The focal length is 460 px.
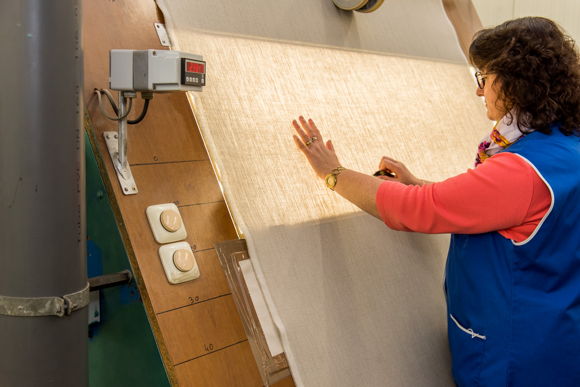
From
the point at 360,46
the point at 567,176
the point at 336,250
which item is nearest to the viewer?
the point at 567,176

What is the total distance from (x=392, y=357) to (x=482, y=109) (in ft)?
3.68

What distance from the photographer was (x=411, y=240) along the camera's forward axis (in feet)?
4.57

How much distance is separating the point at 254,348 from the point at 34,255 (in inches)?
20.3

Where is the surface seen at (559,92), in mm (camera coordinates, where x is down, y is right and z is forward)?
(-230, 617, 1062)

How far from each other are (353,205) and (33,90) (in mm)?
833

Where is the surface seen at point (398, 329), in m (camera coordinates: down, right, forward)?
(0.36, 0.29, 1.24)

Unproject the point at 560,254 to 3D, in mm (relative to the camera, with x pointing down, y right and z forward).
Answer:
(134, 595, 1021)

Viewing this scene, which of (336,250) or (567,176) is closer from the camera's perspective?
(567,176)

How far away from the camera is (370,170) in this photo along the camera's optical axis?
1.37 m

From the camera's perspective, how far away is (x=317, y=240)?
3.86ft

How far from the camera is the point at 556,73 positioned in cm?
107

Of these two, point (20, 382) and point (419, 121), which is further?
point (419, 121)

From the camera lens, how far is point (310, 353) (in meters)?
1.06

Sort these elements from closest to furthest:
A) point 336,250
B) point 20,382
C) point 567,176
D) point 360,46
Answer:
point 20,382 → point 567,176 → point 336,250 → point 360,46

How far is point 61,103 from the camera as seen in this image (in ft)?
2.44

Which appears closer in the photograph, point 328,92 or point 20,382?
point 20,382

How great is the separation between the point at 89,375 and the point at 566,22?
9.54 ft

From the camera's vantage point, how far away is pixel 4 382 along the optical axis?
76 cm

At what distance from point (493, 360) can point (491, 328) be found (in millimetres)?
74

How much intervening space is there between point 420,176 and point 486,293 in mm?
509

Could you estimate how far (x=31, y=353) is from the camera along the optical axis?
0.75 m

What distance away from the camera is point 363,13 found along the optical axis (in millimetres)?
1567
